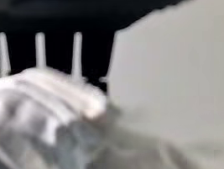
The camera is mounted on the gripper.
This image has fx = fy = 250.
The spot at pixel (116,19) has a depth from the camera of 7.3cm.
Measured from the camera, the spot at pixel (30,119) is 9.1cm away.
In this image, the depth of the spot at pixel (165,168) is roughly 14.0cm.
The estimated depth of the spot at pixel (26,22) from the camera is 6.7cm.
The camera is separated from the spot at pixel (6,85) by 9.9cm.
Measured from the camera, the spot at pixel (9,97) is 9.4cm away.
